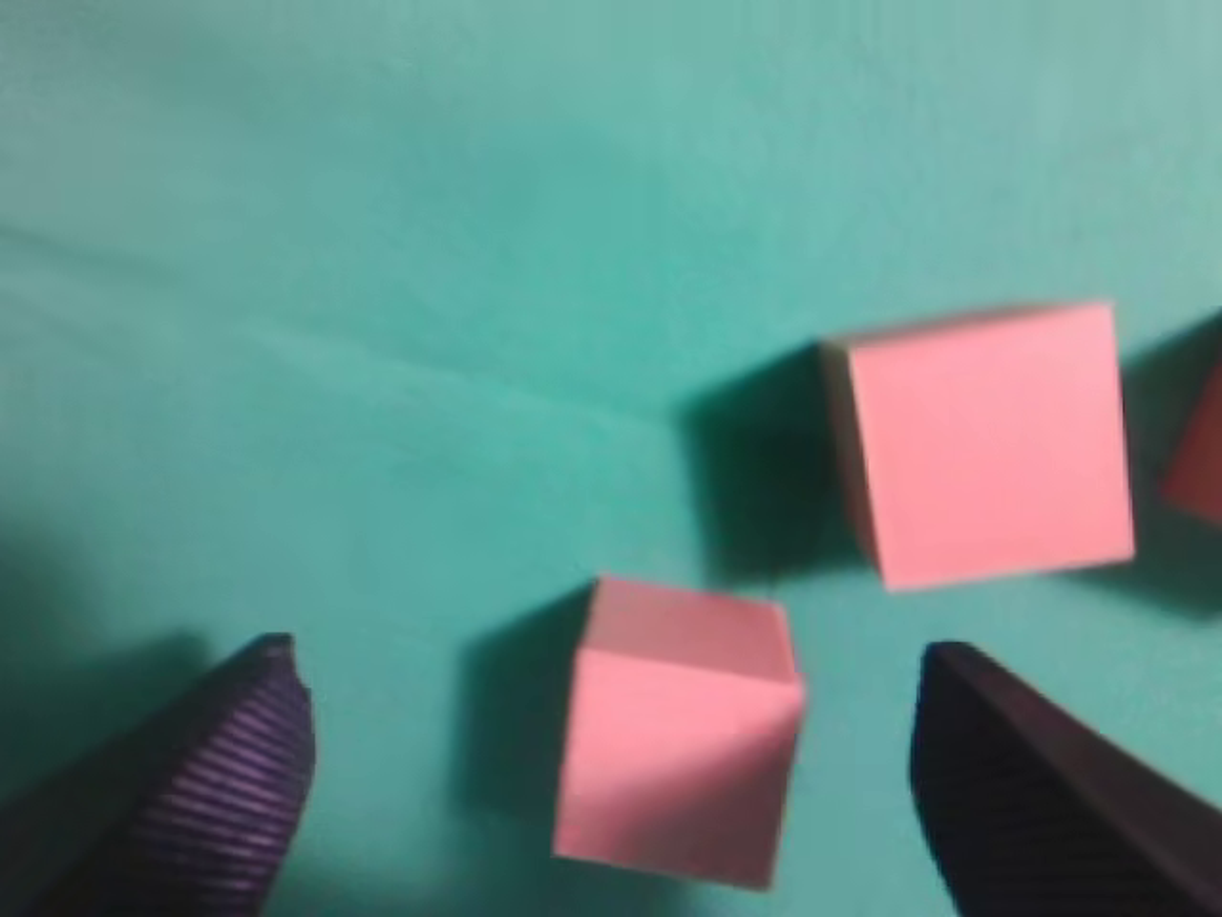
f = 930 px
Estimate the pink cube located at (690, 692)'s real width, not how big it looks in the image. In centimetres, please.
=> 3.1 centimetres
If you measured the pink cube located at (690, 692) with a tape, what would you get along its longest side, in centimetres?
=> 4.4 centimetres
